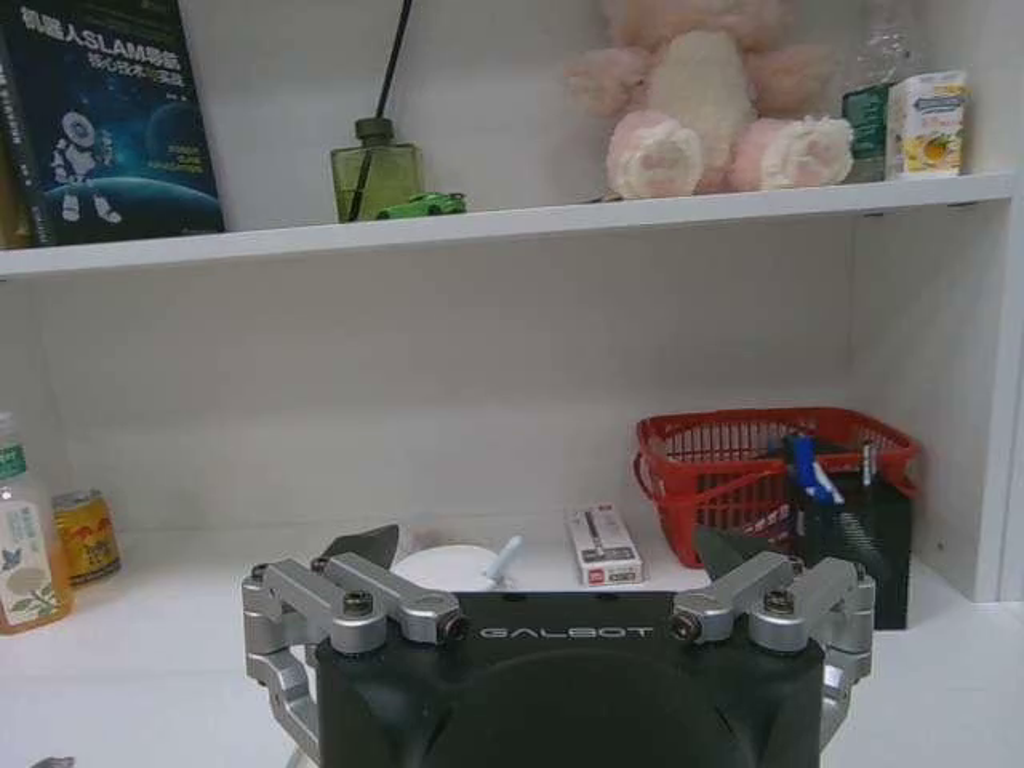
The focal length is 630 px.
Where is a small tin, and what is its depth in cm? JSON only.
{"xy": [88, 536], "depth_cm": 66.1}
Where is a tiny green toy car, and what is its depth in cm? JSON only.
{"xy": [420, 202], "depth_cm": 52.7}
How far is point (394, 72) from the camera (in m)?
0.677
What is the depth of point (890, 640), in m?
0.485
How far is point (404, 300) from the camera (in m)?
0.727
